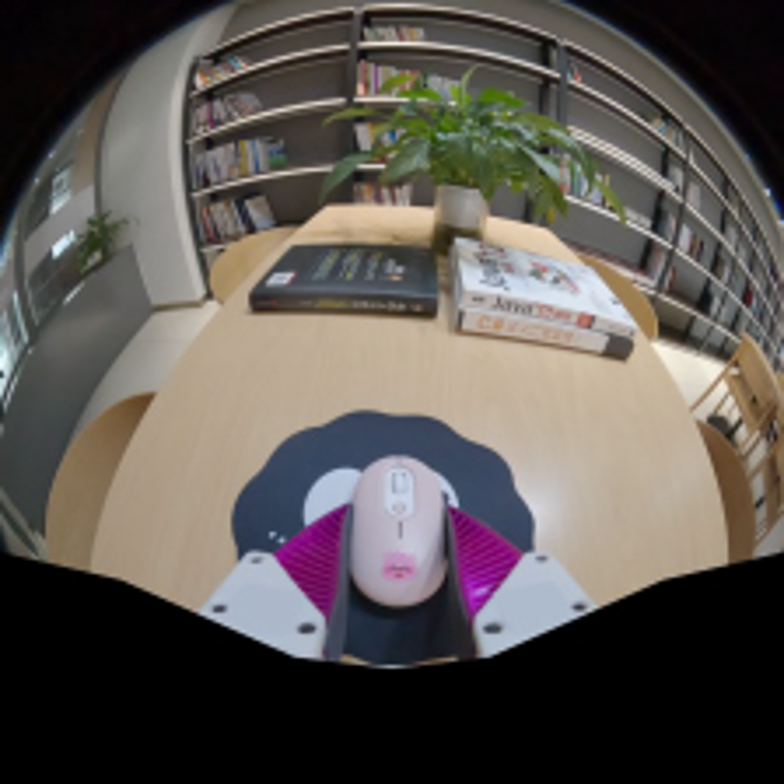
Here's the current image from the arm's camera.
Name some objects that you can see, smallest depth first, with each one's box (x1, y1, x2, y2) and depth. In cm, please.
- black mouse pad: [231, 413, 532, 665], 22.2 cm
- white book: [458, 308, 634, 360], 34.0 cm
- white book: [452, 238, 637, 336], 35.3 cm
- black book: [248, 245, 438, 315], 38.1 cm
- wooden chair: [578, 252, 658, 340], 56.8 cm
- wooden chair: [210, 228, 298, 304], 62.0 cm
- white book: [354, 122, 371, 150], 120.1 cm
- white book: [245, 196, 276, 231], 163.2 cm

